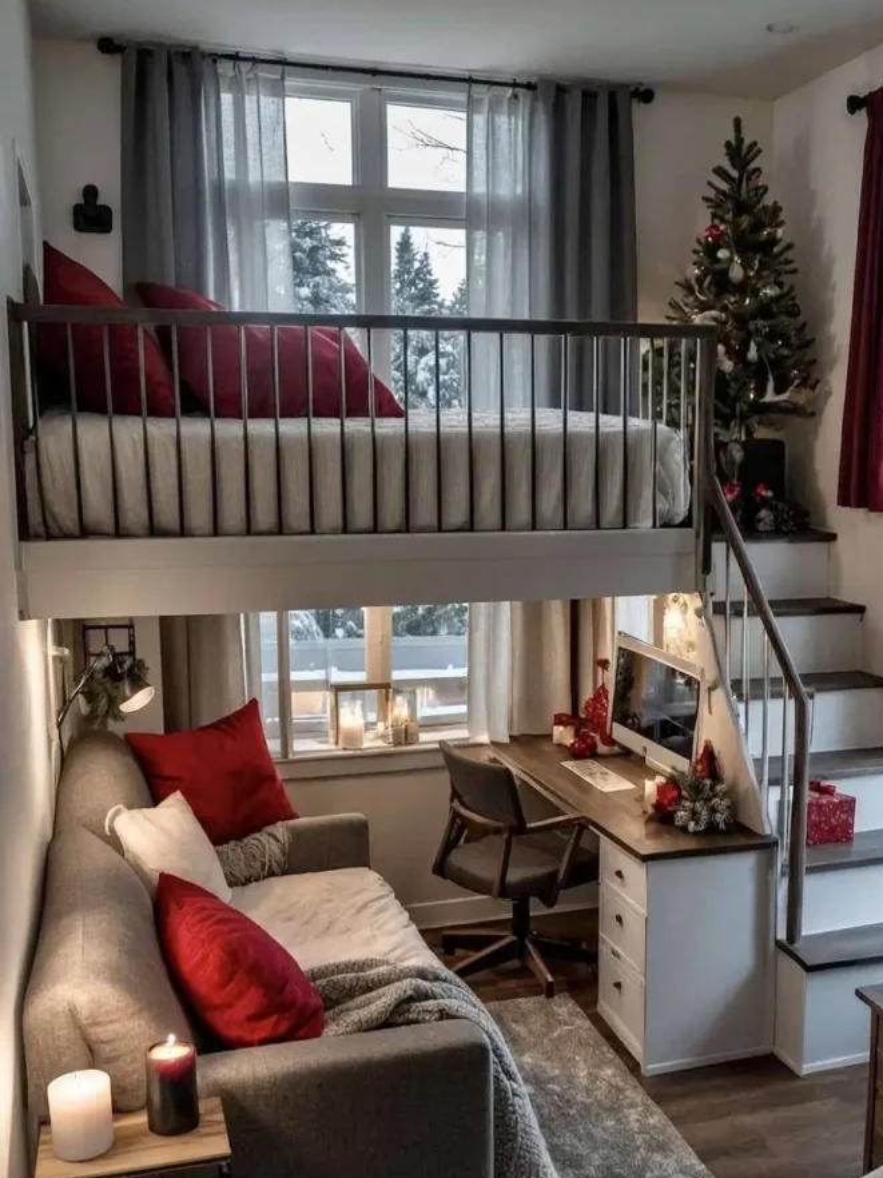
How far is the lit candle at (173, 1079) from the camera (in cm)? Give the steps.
Edges: (171, 1033), (178, 1136)
Real size ~ 19.3 cm
Apparent size = sqrt((178 - 171)**2 + (1136 - 1033)**2) = 103 px
Focal length ~ 1250 px
Distance from the camera = focal length * real size / apparent size = 1250 * 19.3 / 103 = 234.2 cm
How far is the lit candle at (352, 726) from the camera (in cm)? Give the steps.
Edges: (351, 705), (351, 750)
Real size ~ 17.4 cm
Apparent size = 750 - 705 = 45 px
Distance from the camera = focal length * real size / apparent size = 1250 * 17.4 / 45 = 483.3 cm
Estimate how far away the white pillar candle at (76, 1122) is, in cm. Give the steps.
Edges: (81, 1070), (81, 1162)
Real size ~ 16.9 cm
Apparent size = 1162 - 1070 = 92 px
Distance from the camera = focal length * real size / apparent size = 1250 * 16.9 / 92 = 229.6 cm
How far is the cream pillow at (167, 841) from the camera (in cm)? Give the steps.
Edges: (166, 798), (228, 902)
Real size ~ 33.0 cm
Apparent size = sqrt((228 - 166)**2 + (902 - 798)**2) = 121 px
Distance from the camera = focal length * real size / apparent size = 1250 * 33.0 / 121 = 340.9 cm
